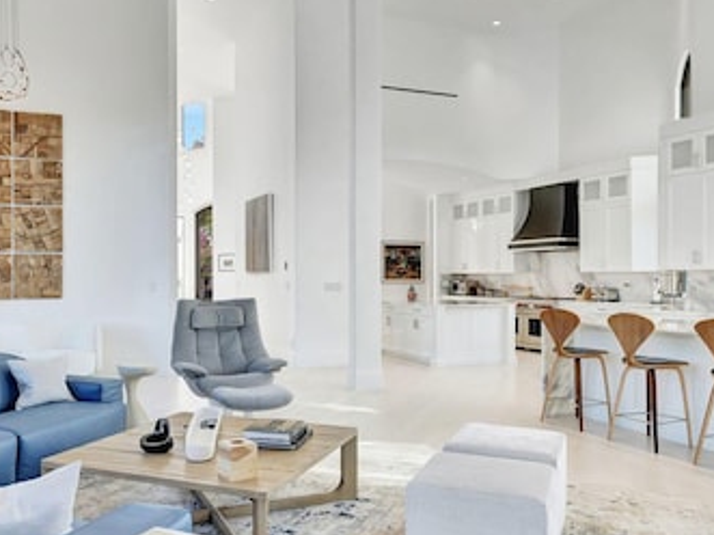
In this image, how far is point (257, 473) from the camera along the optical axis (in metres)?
2.67

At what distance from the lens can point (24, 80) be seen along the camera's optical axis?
6.28 m

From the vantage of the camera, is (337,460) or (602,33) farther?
(602,33)

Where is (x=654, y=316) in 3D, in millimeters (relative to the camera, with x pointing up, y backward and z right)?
(-404, -5722, 2433)

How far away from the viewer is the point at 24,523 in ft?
5.44

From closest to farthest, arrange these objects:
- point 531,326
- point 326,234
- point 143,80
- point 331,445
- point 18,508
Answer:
point 18,508 → point 331,445 → point 143,80 → point 326,234 → point 531,326

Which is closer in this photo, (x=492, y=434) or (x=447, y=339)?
(x=492, y=434)

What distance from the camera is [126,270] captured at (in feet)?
22.2

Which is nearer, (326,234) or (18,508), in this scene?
(18,508)

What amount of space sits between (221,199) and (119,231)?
241 inches

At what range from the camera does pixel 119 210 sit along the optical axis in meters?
6.76

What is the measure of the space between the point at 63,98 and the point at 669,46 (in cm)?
746

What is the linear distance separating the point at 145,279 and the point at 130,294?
22 centimetres

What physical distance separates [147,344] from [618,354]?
14.6 feet

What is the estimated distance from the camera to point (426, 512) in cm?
241

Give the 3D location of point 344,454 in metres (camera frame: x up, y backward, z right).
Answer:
(-0.99, -3.54, -0.08)

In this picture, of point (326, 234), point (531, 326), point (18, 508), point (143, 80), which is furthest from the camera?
point (531, 326)

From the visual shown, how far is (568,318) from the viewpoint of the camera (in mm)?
5462

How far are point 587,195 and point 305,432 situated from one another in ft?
24.7

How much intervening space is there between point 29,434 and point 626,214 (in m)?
7.89

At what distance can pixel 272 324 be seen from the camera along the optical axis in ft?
31.4

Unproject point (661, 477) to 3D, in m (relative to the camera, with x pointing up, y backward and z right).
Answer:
(-1.29, -4.22, 1.84)

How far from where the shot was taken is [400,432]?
520 centimetres
